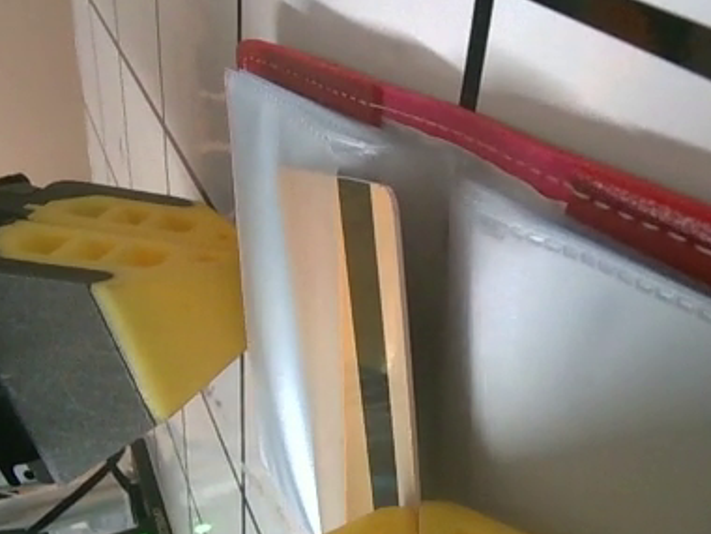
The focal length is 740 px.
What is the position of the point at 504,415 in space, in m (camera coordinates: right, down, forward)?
(0.020, 0.019, 0.096)

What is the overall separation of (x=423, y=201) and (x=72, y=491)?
492 millimetres

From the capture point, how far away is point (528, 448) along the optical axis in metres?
0.092

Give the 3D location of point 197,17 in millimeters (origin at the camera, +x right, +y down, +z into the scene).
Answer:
(-45, -71, 215)

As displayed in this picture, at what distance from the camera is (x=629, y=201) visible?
69 millimetres

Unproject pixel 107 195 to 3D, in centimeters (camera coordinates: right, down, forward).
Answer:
(-6.4, -1.8, 19.6)

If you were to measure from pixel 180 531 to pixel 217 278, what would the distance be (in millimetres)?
346

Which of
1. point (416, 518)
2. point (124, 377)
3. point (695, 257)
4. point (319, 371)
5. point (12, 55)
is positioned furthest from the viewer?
point (12, 55)

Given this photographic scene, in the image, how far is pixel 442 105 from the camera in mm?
97

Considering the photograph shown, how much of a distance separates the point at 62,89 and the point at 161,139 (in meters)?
0.366

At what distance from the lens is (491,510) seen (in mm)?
103

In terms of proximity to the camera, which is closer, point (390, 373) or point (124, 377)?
point (390, 373)

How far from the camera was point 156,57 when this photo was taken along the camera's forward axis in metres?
0.280

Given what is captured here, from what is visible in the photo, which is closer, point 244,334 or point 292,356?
point 292,356

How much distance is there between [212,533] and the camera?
348 millimetres

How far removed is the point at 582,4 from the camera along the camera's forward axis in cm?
7.3

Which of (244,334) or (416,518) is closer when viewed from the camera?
(416,518)

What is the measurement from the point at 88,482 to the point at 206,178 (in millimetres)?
367

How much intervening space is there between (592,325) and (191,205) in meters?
0.137

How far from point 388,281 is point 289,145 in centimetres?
3.6

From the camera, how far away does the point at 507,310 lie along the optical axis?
90 mm

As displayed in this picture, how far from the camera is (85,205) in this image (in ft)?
0.620

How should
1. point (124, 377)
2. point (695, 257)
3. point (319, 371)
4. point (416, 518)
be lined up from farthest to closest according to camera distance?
point (124, 377)
point (319, 371)
point (416, 518)
point (695, 257)
